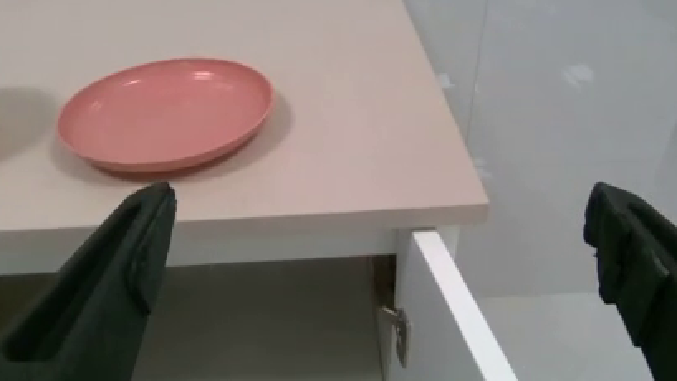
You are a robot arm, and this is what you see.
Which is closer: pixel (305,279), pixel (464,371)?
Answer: pixel (464,371)
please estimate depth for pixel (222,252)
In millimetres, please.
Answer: 364
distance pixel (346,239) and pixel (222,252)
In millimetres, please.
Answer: 84
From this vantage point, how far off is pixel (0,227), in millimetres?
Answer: 350
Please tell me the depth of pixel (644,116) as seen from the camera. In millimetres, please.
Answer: 1018
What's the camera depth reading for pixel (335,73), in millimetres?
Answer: 506
